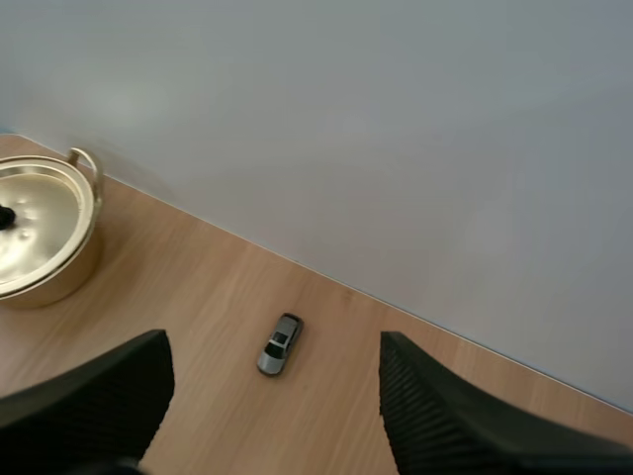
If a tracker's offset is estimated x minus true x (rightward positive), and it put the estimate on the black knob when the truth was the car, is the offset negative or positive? Negative.
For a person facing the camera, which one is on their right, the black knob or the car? The black knob.
